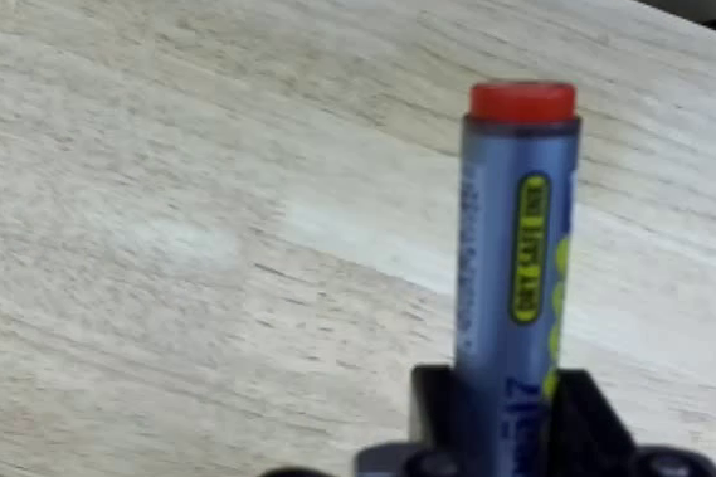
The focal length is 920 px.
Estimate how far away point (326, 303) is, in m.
0.325
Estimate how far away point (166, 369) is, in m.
0.313
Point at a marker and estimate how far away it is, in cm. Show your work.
Position in the image: (517, 146)
Opposite edges: (457, 311), (560, 319)
Size in the image = √((560 − 457)² + (319 − 311)²) = 103 px
True size ≈ 1.7 cm
Depth = focal length × true size / size in the image = 920 × 1.7 / 103 = 15.2 cm
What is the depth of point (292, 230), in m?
0.328
